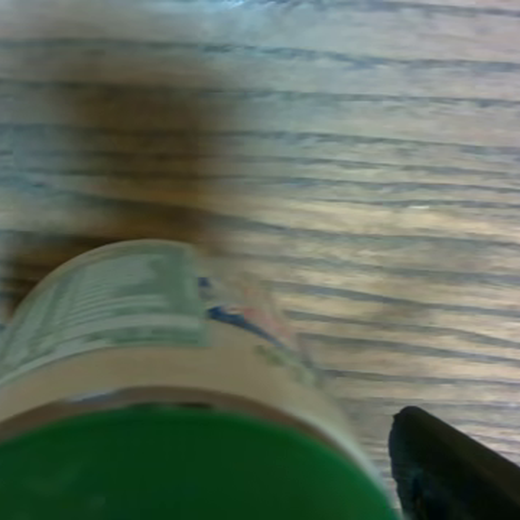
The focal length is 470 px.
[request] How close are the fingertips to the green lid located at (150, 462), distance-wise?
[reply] 1.8in
